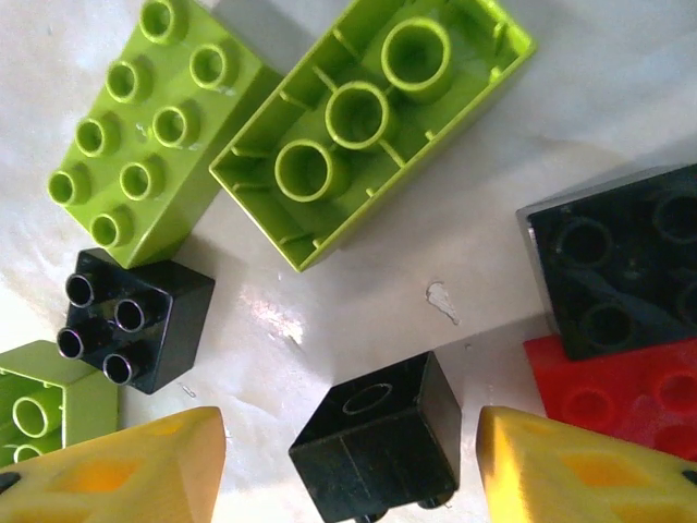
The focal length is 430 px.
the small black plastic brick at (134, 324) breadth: 3.5 centimeters
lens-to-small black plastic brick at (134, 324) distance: 11.0 centimeters
